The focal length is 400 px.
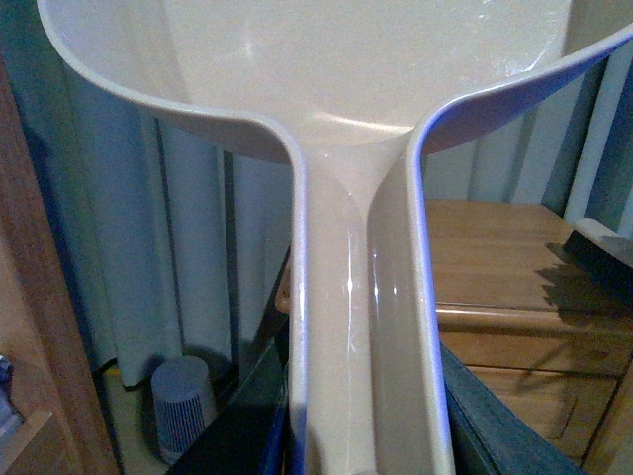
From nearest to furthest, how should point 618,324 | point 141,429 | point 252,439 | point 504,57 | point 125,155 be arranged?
point 252,439 → point 504,57 → point 618,324 → point 125,155 → point 141,429

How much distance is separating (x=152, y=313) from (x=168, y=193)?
11.79 inches

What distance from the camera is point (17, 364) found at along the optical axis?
16.45 inches

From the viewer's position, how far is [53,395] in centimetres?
43.6

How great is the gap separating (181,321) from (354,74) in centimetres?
85.3

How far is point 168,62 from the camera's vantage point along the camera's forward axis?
0.179 m

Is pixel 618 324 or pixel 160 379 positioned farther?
pixel 160 379

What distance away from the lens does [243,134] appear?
103 millimetres

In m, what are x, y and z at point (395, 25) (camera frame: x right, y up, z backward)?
(0.035, 0.096, -0.172)

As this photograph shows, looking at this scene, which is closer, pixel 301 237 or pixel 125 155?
pixel 301 237

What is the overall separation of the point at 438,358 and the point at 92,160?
31.58 inches

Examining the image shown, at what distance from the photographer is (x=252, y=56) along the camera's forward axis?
0.181 metres

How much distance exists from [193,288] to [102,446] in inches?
14.07

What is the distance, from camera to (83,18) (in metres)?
0.148

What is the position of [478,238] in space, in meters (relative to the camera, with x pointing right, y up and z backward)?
(0.276, 0.007, -0.670)

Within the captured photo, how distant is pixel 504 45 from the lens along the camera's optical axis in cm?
16.1

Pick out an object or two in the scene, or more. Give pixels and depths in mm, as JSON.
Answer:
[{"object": "small grey ribbed can", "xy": [183, 401], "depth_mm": 767}, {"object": "big beige plastic dustpan", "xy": [346, 99], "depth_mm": 169}]

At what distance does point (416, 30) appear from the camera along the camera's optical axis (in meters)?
0.170
